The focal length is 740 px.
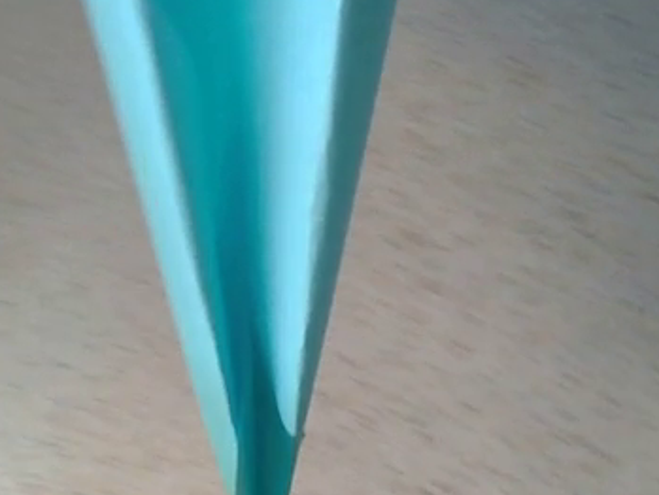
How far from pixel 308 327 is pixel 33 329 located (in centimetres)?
32.4

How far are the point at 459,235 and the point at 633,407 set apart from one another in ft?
0.289

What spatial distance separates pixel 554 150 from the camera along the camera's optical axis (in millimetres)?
293

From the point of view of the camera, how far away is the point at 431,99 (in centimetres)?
32.2

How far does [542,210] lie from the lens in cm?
28.6

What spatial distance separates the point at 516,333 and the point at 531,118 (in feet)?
0.284

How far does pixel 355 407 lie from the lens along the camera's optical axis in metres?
0.283

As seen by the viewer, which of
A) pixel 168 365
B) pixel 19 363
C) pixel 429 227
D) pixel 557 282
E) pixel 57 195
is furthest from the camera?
pixel 57 195

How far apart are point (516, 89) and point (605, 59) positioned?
3.3cm

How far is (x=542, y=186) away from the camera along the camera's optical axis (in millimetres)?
289

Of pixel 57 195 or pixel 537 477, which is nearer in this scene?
pixel 537 477

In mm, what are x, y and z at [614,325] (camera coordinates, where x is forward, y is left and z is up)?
(261, -96, -27)

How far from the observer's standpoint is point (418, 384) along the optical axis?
0.278 metres

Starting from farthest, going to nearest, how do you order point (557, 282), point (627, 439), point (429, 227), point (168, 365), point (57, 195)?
point (57, 195)
point (168, 365)
point (429, 227)
point (557, 282)
point (627, 439)

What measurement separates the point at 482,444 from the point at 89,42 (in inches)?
12.25

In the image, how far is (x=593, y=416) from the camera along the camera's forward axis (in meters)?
0.252

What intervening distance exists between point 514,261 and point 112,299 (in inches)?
7.29

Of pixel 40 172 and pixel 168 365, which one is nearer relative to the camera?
pixel 168 365

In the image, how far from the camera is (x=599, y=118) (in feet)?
0.957

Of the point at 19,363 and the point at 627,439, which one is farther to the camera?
the point at 19,363

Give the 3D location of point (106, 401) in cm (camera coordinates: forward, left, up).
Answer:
(32.8, 10.3, -7.1)

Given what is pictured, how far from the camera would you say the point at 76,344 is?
0.347 metres

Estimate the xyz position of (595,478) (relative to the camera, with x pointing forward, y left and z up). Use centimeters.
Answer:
(24.5, -8.7, -7.6)
